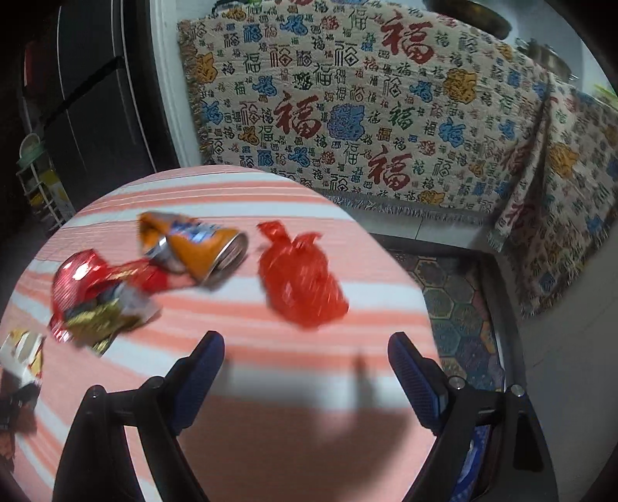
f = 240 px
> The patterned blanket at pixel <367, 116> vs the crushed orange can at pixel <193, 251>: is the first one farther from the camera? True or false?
True.
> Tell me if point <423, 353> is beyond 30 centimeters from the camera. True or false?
False.
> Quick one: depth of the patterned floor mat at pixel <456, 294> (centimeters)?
72.4 centimeters.
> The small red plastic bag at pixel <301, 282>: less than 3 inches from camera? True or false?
False.
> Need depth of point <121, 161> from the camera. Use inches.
23.0 inches.
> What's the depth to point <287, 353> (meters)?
0.160 meters.
